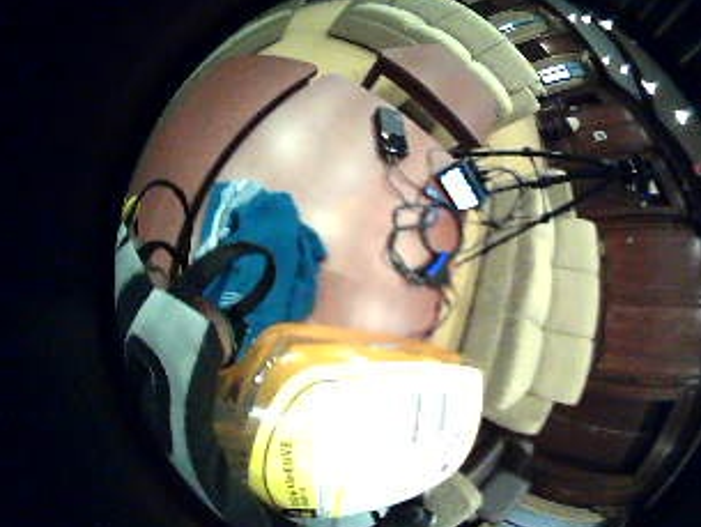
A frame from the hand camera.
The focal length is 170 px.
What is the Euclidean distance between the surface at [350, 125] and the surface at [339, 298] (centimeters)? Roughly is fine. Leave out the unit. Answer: 42
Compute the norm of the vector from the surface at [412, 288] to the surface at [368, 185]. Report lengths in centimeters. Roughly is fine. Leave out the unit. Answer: 26
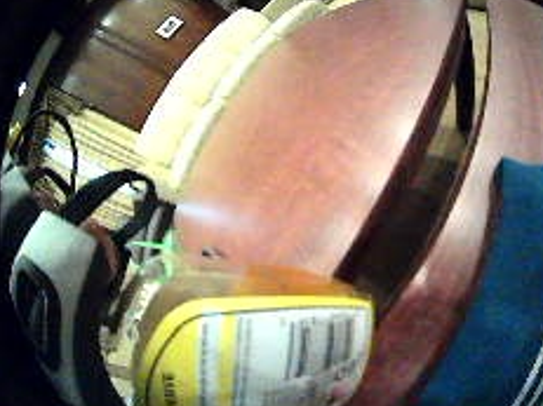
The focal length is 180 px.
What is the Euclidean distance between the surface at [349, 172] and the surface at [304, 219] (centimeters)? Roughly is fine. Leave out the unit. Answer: 5
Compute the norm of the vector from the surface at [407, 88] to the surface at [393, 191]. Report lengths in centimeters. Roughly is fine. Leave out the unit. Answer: 8
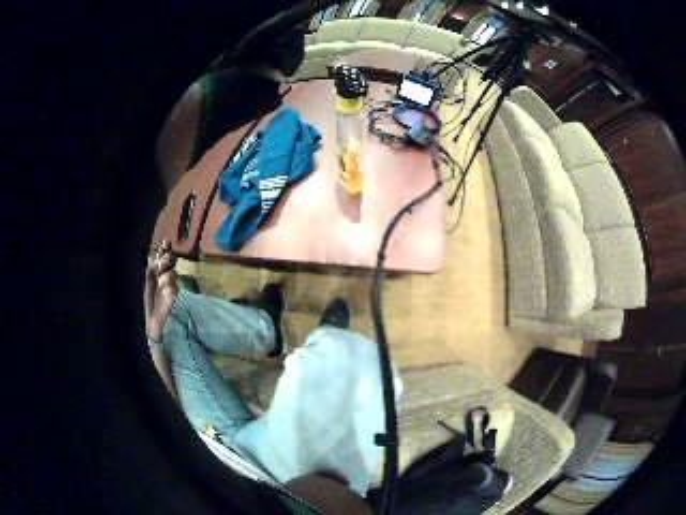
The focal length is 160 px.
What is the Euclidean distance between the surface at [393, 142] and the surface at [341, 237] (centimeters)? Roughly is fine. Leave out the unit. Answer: 30
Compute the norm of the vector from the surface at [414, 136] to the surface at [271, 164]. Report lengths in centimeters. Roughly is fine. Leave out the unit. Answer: 37
